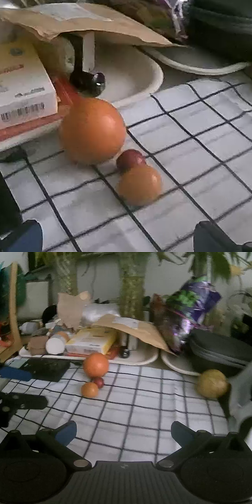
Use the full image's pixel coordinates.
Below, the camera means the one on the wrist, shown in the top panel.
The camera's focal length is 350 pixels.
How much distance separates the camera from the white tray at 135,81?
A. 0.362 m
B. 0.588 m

A. 0.362 m

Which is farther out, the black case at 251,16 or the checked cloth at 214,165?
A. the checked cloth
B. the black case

B. the black case

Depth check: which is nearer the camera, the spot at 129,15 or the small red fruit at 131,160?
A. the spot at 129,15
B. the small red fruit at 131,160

B. the small red fruit at 131,160

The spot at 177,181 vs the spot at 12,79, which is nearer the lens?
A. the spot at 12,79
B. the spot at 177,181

B. the spot at 177,181

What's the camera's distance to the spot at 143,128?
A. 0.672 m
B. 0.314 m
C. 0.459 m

B. 0.314 m

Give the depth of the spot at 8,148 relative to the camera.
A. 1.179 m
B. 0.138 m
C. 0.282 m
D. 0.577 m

C. 0.282 m

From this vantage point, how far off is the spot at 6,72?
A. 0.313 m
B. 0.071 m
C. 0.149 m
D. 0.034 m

A. 0.313 m

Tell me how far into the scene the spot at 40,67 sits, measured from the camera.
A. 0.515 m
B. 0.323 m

B. 0.323 m

